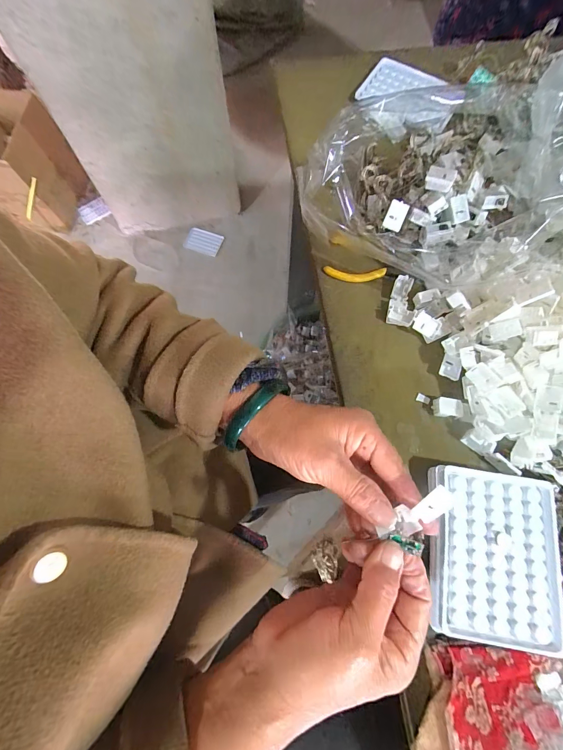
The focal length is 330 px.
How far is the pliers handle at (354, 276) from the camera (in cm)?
37.7
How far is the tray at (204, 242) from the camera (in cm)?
120.3
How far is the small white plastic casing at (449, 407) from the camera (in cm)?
32.9
